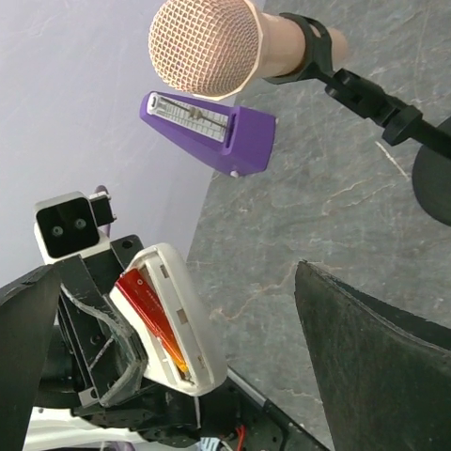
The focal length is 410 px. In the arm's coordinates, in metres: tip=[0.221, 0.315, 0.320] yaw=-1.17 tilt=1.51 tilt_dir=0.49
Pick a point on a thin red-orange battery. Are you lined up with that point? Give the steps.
Thin red-orange battery: at (154, 318)
Spot straight below the gripper: (175, 273)
Offset right in the picture: about -0.017 m
Offset up in the picture: about -0.012 m
Picture right, in the arm's axes = (cos(yaw), sin(yaw)) = (cos(-1.17), sin(-1.17)) = (0.390, -0.921)
Picture up, in the arm's axes = (-sin(yaw), cos(yaw)) = (0.921, 0.390)
Move = offset right * picture right + offset up * picture up = -0.017 * (0.390, -0.921) + (-0.012) * (0.921, 0.390) = (-0.018, 0.011) m
Target = tip + move = (0.221, 0.315) + (-0.018, 0.011) = (0.203, 0.326) m
Distance to move = sqrt((-0.018)^2 + 0.011^2) = 0.021 m
Lined up (within 0.02 m)? 0.021 >= 0.02, so no
